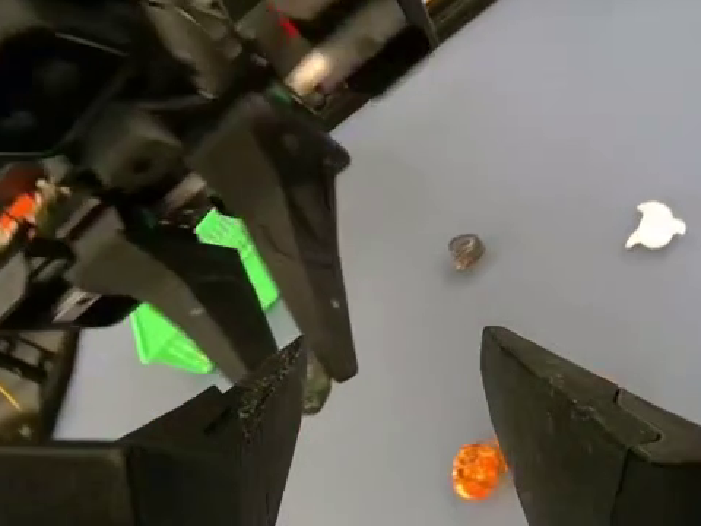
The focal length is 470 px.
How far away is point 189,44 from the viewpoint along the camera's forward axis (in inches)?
5.47

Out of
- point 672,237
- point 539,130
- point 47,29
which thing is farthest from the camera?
point 539,130

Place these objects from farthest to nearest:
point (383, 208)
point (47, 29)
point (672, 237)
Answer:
point (383, 208) → point (672, 237) → point (47, 29)

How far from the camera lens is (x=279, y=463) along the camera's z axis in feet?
0.27

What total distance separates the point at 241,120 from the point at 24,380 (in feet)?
10.83

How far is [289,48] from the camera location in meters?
0.14

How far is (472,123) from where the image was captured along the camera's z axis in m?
0.38

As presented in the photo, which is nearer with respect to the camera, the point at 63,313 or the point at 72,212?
the point at 72,212

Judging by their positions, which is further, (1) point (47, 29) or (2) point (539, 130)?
(2) point (539, 130)

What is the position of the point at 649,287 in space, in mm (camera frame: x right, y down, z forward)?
(140, 11, 223)

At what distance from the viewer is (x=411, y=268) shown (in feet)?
1.06

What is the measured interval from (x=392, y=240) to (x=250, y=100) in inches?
9.19

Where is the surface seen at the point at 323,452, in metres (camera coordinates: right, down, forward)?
(-0.016, 0.111, 0.275)

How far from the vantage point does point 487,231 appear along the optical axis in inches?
11.93

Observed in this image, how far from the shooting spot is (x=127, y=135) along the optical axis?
0.434ft

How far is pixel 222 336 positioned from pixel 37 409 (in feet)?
1.60

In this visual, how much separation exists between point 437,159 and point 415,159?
2.4 centimetres

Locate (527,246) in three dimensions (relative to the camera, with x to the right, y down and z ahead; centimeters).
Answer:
(10.3, -1.0, 27.8)

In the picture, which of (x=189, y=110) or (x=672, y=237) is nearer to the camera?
(x=189, y=110)

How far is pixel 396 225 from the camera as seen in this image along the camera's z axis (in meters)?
0.36

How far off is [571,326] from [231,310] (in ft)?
0.55

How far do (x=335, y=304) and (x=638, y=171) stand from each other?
0.21 metres

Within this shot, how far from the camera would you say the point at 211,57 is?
0.14 meters
